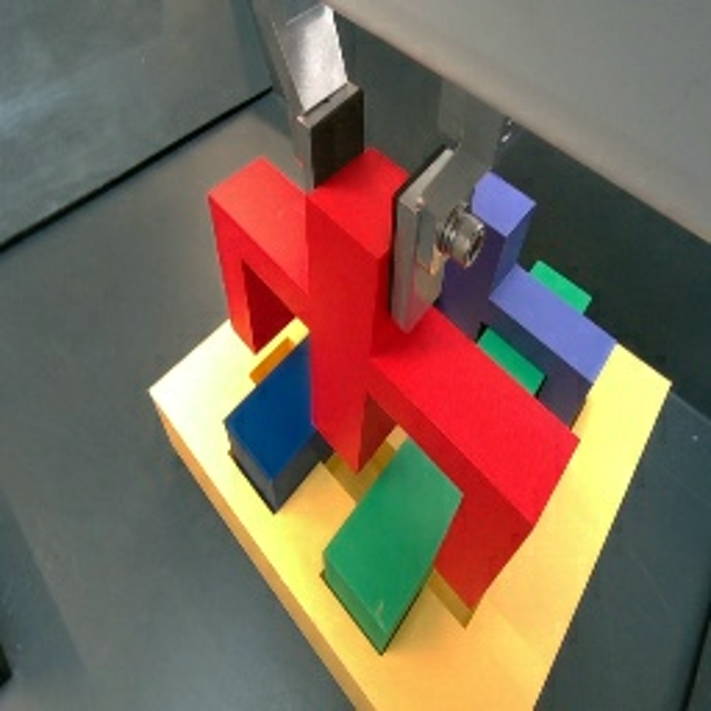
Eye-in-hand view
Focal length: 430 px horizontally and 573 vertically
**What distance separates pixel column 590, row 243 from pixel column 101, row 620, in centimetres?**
39 centimetres

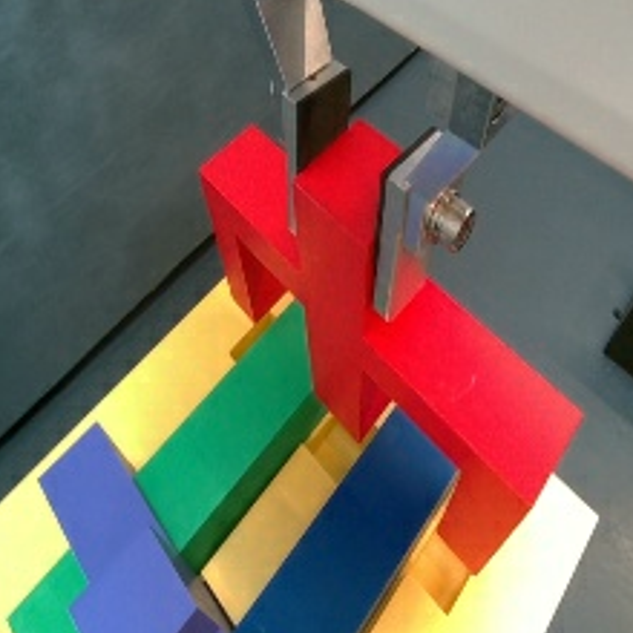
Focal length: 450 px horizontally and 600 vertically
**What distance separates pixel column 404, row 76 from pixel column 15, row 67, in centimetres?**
34 centimetres

